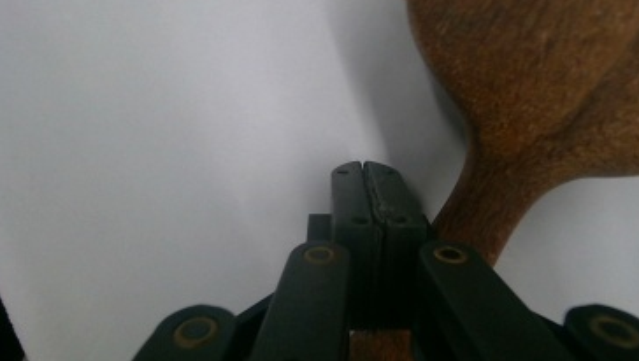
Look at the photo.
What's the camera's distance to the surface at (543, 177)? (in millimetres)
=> approx. 75 mm
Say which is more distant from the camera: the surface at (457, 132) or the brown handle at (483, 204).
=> the surface at (457, 132)
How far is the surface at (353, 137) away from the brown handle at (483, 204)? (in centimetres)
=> approx. 4.3 cm
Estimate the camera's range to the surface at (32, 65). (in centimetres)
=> approx. 11.0 cm
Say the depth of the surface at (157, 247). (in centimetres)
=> approx. 11.5 cm
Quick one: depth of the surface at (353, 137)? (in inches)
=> approx. 4.4 in
